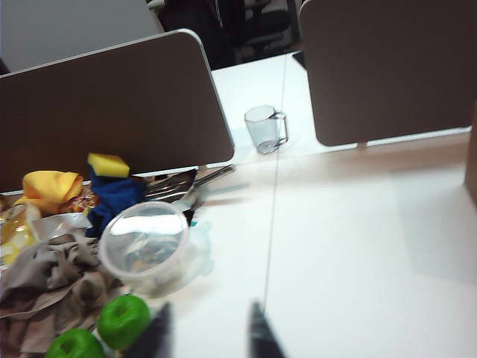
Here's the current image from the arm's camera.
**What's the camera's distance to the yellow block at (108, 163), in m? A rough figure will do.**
The depth of the yellow block at (108, 163) is 0.82 m.

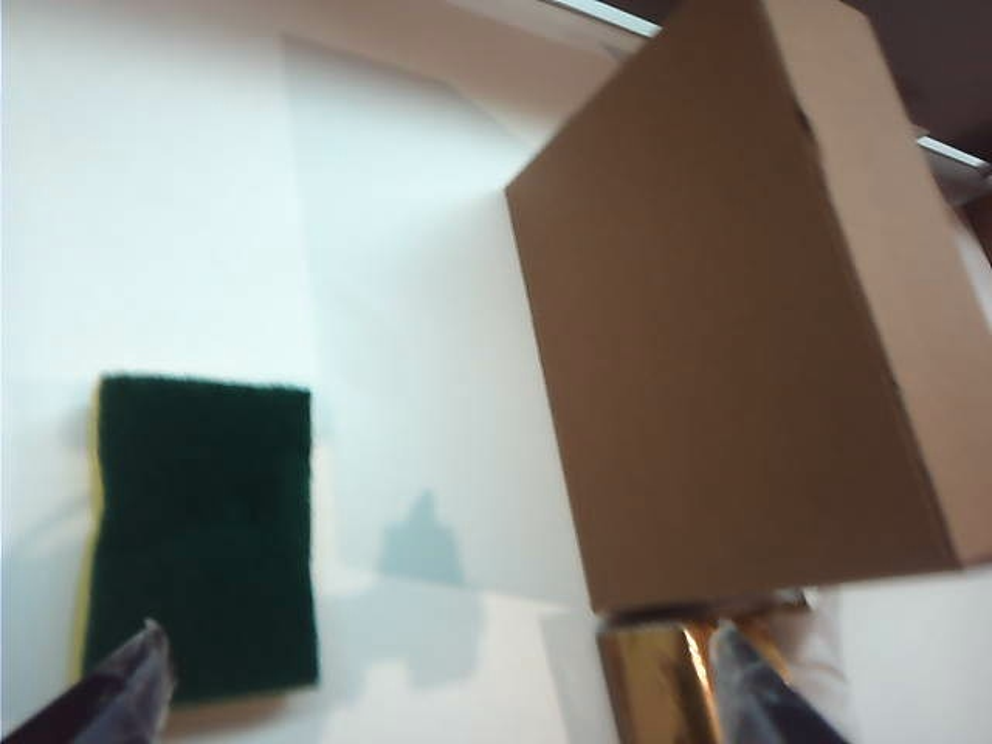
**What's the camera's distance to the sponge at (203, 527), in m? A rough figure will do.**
The depth of the sponge at (203, 527) is 0.23 m.

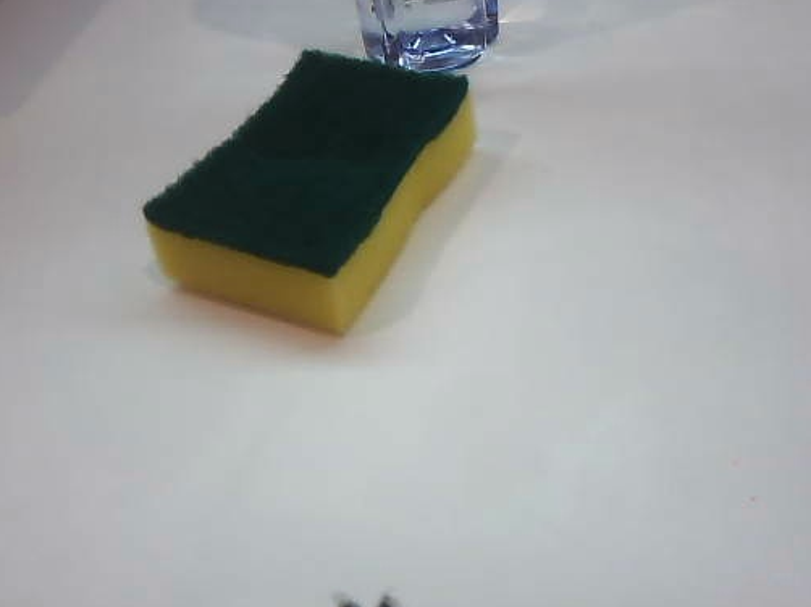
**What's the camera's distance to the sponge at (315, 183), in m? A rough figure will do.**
The depth of the sponge at (315, 183) is 0.24 m.

